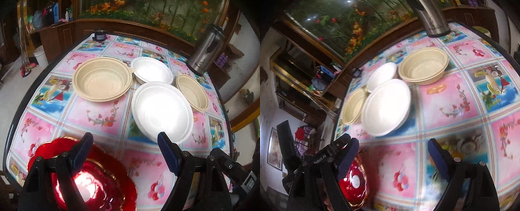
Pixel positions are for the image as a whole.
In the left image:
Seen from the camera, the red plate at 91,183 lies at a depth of 13.2 cm.
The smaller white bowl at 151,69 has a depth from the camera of 31.7 cm.
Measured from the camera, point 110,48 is 38.9 cm away.
